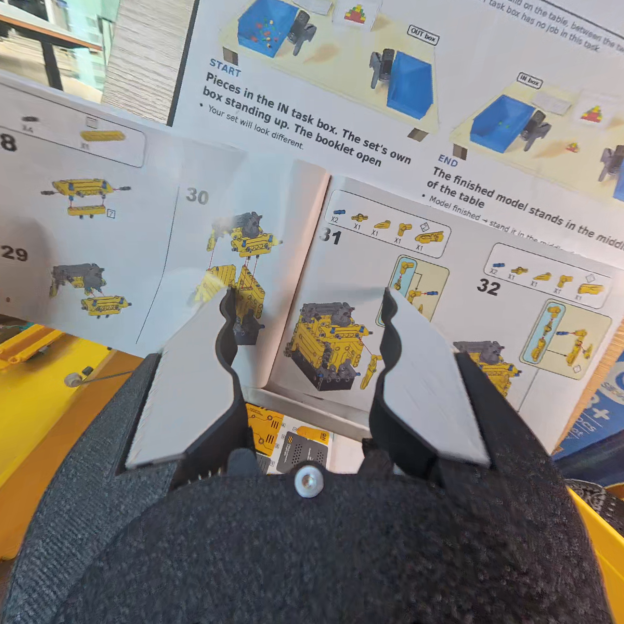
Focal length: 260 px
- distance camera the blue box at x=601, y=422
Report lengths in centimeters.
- 27.4 cm
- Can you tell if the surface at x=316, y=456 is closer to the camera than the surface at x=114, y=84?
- no
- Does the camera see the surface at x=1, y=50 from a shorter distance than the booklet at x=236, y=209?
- no
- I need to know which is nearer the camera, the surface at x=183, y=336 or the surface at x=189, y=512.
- the surface at x=189, y=512
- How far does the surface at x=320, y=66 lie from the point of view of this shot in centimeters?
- 13.7 cm
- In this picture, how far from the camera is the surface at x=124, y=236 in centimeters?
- 14.6 cm
